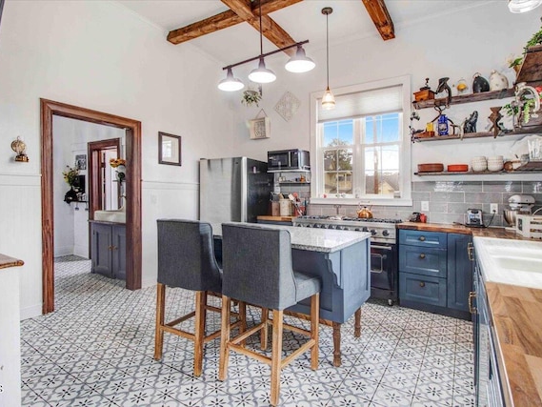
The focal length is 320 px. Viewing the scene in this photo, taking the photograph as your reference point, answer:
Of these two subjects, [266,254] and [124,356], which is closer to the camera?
[266,254]

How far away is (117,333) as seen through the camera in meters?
2.75

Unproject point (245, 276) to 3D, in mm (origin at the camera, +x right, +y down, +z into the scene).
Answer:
(-153, 439, 1913)

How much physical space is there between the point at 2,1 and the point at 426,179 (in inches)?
153

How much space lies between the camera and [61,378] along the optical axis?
2082 mm

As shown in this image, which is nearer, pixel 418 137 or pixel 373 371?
pixel 373 371

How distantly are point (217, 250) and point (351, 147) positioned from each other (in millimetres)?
2615

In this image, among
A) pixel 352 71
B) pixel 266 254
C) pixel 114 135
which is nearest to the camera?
pixel 266 254

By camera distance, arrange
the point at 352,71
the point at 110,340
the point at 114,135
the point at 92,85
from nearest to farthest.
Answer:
the point at 110,340
the point at 92,85
the point at 352,71
the point at 114,135

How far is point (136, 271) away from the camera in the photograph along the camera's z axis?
396cm

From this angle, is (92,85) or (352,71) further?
(352,71)

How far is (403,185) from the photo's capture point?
3.95m

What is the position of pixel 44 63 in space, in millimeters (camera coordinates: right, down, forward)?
(-2187, -1352, 3118)

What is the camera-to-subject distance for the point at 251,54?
4994 mm

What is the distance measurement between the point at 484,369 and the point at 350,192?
3317mm

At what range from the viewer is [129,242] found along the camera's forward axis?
3970mm

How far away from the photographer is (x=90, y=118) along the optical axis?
11.5 feet

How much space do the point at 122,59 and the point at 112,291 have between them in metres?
2.77

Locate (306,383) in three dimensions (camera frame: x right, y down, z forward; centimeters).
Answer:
(23, 115, 203)

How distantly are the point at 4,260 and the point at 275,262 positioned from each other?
125 cm

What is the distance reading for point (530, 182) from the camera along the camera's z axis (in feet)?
10.5

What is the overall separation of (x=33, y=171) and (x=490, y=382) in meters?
3.67

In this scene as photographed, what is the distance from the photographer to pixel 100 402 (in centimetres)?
185
